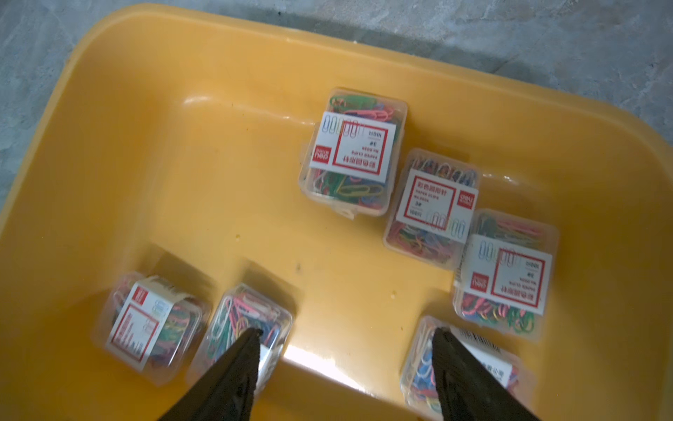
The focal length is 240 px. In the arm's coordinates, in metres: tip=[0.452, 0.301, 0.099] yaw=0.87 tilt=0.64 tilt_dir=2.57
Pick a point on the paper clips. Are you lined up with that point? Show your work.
Paper clips: pixel (351, 152)
Spot straight below the gripper: (354, 300)
Offset right in the image ≈ 0.002 m
Offset up in the image ≈ 0.091 m
Image right, in the arm's axes = (cos(yaw), sin(yaw)) = (cos(0.87), sin(0.87)) = (0.645, 0.764)
Image up, in the arm's axes = (-sin(yaw), cos(yaw)) = (-0.764, 0.645)
Move = offset right × image right + offset up × image up = 0.002 × (0.645, 0.764) + 0.091 × (-0.764, 0.645) = (-0.068, 0.060) m
Goal = tip + move = (0.452, 0.301) + (-0.068, 0.060) = (0.384, 0.361) m
Distance to move = √((-0.068)² + 0.060²) = 0.091 m
Lined up (within 0.02 m)? 0.091 ≥ 0.02, so no
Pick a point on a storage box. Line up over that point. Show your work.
Storage box: pixel (175, 175)
Spot straight below the gripper: (354, 300)
Offset right in the image ≈ -0.155 m
Offset up in the image ≈ 0.094 m
Image right, in the arm's axes = (cos(yaw), sin(yaw)) = (cos(0.87), sin(0.87)) = (0.645, 0.764)
Image up, in the arm's axes = (-sin(yaw), cos(yaw)) = (-0.764, 0.645)
Move = offset right × image right + offset up × image up = -0.155 × (0.645, 0.764) + 0.094 × (-0.764, 0.645) = (-0.172, -0.058) m
Goal = tip + move = (0.452, 0.301) + (-0.172, -0.058) = (0.280, 0.243) m
Distance to move = √((-0.172)² + (-0.058)²) = 0.182 m
Lined up to begin with (within 0.02 m)? 0.182 ≥ 0.02, so no
